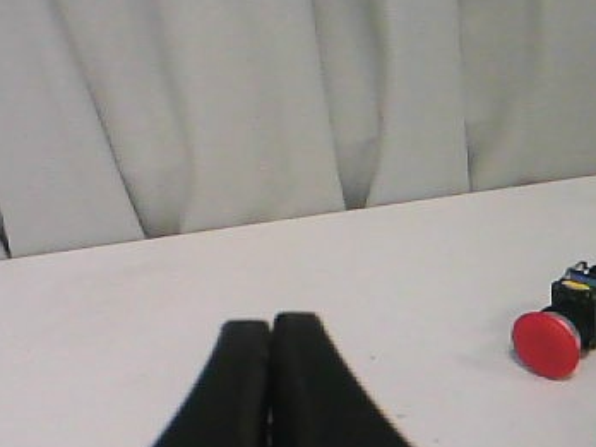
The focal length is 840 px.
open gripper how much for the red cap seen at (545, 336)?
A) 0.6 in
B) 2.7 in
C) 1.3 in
C
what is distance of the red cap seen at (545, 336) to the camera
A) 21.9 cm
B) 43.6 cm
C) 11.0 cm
B
